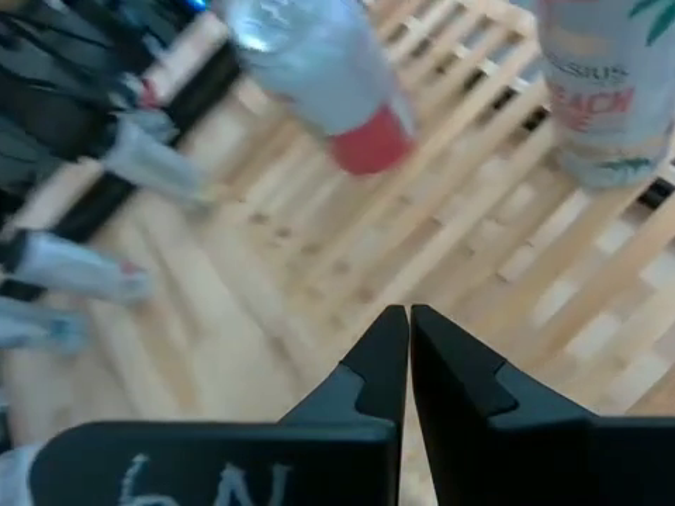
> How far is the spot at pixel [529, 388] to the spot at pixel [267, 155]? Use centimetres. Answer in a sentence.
The direct distance between the spot at pixel [529, 388] and the spot at pixel [267, 155] works out to 32.4 centimetres.
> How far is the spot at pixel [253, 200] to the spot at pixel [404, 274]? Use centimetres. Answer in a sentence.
The direct distance between the spot at pixel [253, 200] and the spot at pixel [404, 274] works out to 14.2 centimetres.
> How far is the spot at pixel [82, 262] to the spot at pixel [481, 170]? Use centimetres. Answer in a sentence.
The direct distance between the spot at pixel [82, 262] and the spot at pixel [481, 170] works out to 46.6 centimetres.
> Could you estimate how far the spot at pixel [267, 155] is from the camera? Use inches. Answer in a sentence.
Seen from the camera, the spot at pixel [267, 155] lies at a depth of 14.3 inches.
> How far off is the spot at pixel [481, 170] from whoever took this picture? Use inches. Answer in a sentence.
The z-distance from the camera to the spot at pixel [481, 170] is 11.0 inches.
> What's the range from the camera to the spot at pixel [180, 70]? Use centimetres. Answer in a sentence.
From the viewpoint of this photo, the spot at pixel [180, 70] is 75.2 centimetres away.
